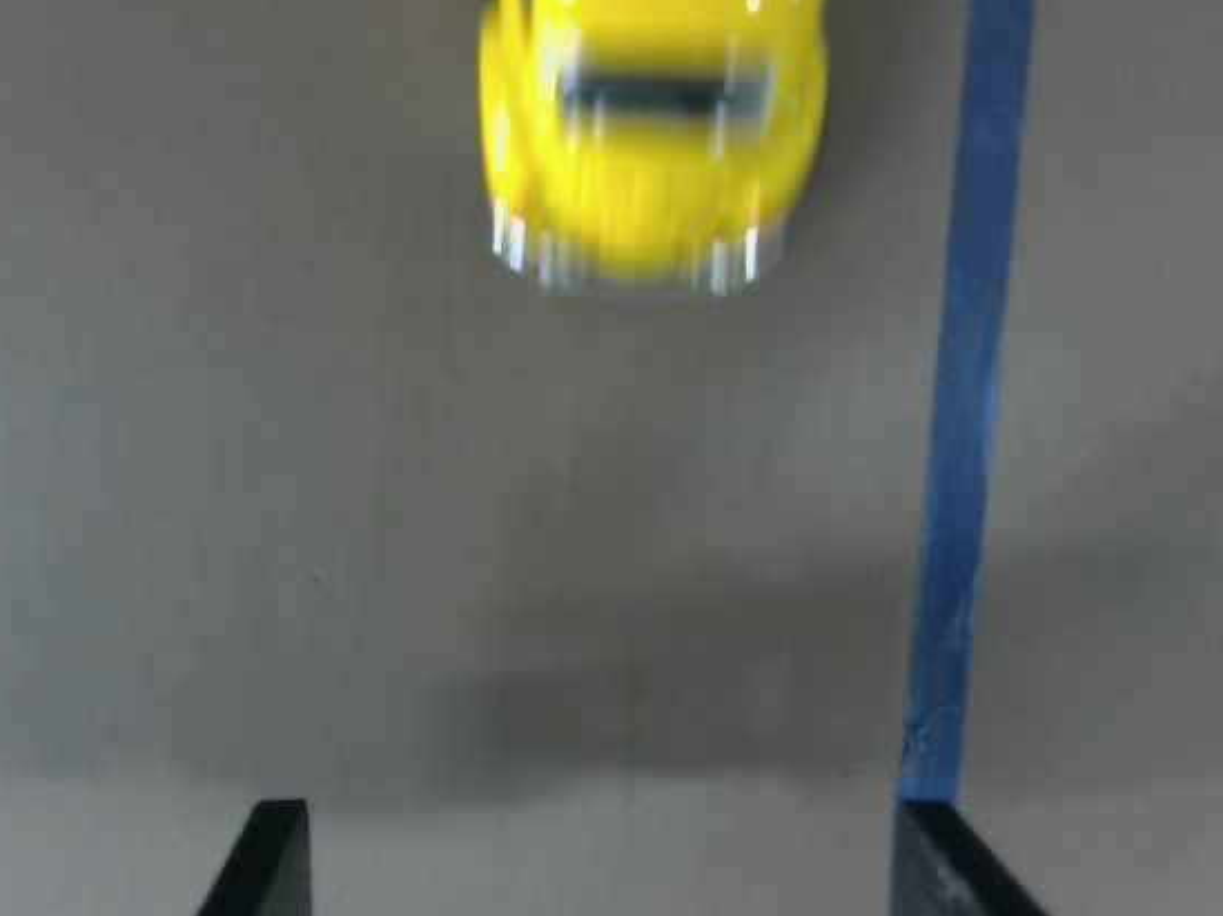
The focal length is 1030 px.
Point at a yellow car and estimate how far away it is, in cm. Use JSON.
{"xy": [656, 50], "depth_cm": 12.8}
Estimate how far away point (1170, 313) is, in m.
0.166
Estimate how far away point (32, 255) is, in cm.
16.1
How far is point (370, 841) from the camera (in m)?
0.175
